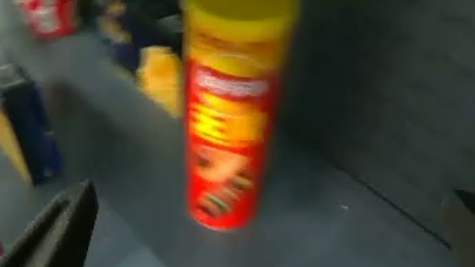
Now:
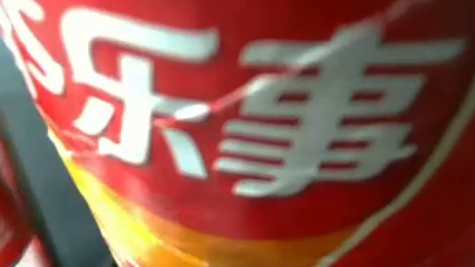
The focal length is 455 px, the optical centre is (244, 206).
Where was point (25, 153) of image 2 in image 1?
out of view
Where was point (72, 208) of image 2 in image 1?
out of view
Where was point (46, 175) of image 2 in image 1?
out of view
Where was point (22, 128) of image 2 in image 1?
out of view
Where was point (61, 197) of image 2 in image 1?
out of view
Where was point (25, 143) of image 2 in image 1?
out of view
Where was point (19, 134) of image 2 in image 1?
out of view
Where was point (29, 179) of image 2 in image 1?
out of view
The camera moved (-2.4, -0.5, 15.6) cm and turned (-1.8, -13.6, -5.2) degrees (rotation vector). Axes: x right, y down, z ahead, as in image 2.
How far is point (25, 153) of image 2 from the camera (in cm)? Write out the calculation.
Match in image 1: out of view, so can't triangulate
Depth ≈ 33.3 cm
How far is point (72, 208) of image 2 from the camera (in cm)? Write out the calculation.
Match in image 1: out of view, so can't triangulate
Depth ≈ 29.9 cm
